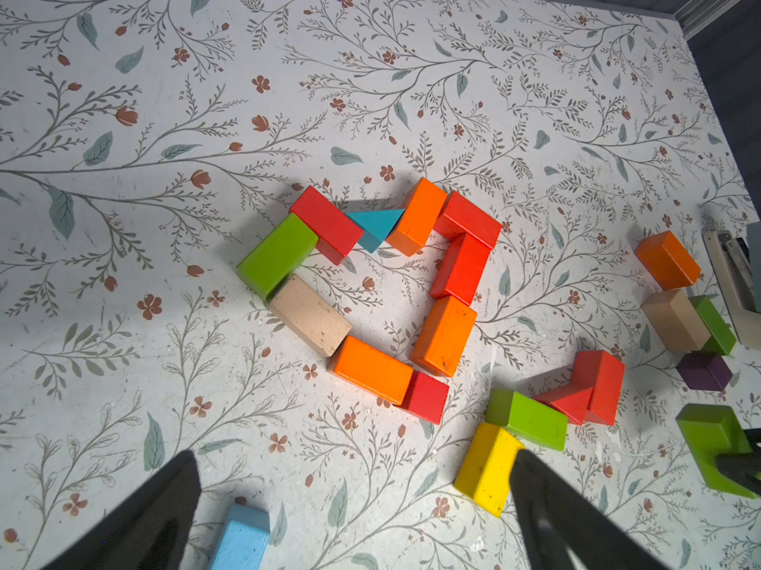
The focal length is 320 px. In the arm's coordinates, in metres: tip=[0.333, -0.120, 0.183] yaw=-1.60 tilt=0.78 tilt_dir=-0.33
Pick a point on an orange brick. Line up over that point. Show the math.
Orange brick: pixel (440, 345)
Spot straight below the gripper: (294, 411)
Error right in the picture: about 0.115 m
Error up in the picture: about 0.047 m
Picture right, in the arm's axes = (cos(yaw), sin(yaw)) = (cos(-1.60), sin(-1.60)) = (-0.029, -1.000)
Picture up, in the arm's axes = (-sin(yaw), cos(yaw)) = (1.000, -0.029)
Move = error right * picture right + error up * picture up = 0.115 * (-0.029, -1.000) + 0.047 * (1.000, -0.029) = (0.044, -0.116) m
Goal = tip + move = (0.333, -0.120) + (0.044, -0.116) = (0.377, -0.236) m
Length of the move = sqrt(0.044^2 + (-0.116)^2) = 0.124 m
Lined up before the move (within 0.02 m)? 0.124 >= 0.02, so no
